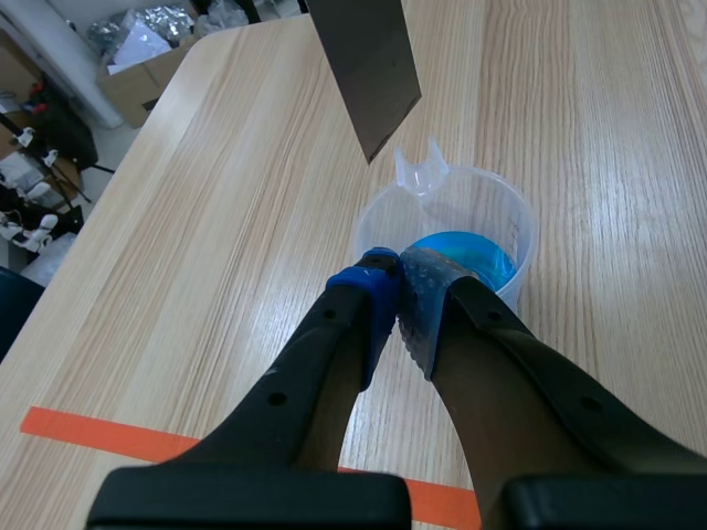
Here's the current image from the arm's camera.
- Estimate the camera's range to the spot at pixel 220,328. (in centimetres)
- 33.7 centimetres
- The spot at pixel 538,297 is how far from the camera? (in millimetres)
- 280 millimetres
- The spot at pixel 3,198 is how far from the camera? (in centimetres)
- 156.1 centimetres
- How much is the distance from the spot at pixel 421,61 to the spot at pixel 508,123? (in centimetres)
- 13.6 centimetres
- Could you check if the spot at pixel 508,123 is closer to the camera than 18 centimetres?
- no
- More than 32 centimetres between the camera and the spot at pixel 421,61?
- yes
